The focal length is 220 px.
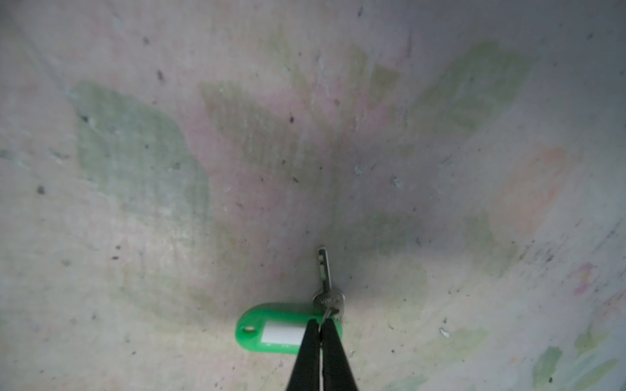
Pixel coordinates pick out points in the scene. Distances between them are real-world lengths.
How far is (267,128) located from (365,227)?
0.175 feet

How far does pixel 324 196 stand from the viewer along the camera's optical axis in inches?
3.34

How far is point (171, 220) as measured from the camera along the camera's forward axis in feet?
0.247

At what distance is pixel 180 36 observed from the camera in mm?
60

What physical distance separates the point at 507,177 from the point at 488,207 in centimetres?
1.5

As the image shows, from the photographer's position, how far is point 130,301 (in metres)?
0.082

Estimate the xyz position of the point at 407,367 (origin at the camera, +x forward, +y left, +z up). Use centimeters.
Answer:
(13.4, -5.4, -9.3)

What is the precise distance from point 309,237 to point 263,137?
1.57 inches

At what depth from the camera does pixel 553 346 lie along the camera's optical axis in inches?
6.56

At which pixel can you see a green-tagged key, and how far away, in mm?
[268, 332], 99 mm

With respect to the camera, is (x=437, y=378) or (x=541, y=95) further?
(x=437, y=378)

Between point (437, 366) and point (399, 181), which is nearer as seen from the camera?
point (399, 181)

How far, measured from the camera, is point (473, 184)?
0.098 meters

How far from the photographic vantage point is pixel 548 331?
0.157m

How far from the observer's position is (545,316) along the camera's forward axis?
0.150 metres

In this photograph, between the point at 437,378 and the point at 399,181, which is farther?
the point at 437,378

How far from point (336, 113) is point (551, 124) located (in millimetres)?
98

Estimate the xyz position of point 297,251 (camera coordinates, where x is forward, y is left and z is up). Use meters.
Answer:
(0.090, 0.009, -0.018)
